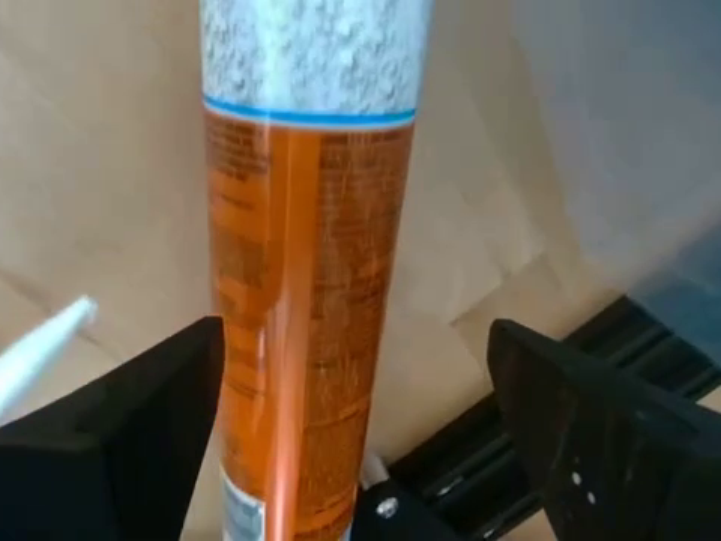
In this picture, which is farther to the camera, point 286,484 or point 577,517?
point 286,484

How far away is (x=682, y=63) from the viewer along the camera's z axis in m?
0.188

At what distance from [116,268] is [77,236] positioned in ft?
0.048

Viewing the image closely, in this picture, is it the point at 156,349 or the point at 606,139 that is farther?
the point at 606,139

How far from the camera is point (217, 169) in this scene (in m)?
0.103

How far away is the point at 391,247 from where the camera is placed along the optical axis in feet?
0.395

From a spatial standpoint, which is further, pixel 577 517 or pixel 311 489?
pixel 311 489

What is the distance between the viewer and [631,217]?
0.709 feet

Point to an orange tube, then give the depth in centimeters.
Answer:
(302,286), 10.8 centimeters

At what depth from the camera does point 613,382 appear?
80 mm

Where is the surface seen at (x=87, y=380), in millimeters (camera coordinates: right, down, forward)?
(-93, 38, 157)

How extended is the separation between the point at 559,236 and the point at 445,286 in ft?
0.174

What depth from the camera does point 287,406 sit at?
0.124 meters

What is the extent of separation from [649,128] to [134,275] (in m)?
0.196

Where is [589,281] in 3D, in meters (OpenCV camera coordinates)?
(0.102, 0.005, 0.227)

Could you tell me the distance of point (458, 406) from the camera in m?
0.236

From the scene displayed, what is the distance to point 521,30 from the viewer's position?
0.518ft

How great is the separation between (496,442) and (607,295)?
8.6 centimetres
